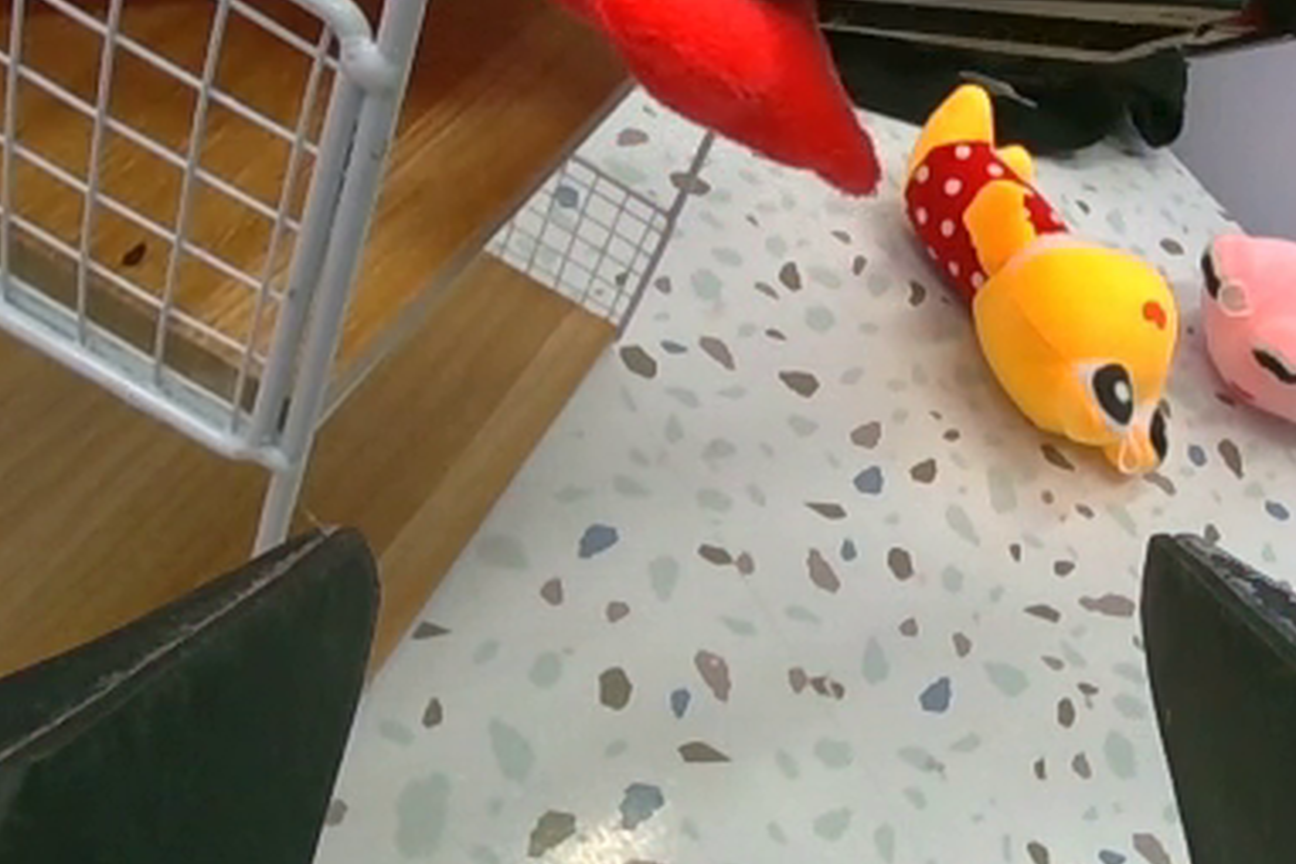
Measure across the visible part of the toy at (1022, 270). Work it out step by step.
True size ≈ 18.5 cm
Endpoints: (913, 155), (1165, 422)
Size in pixels = √((1165 − 913)² + (422 − 155)²) = 367 px
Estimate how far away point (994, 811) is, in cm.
49.6
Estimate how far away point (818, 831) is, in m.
0.459
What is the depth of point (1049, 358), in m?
0.605
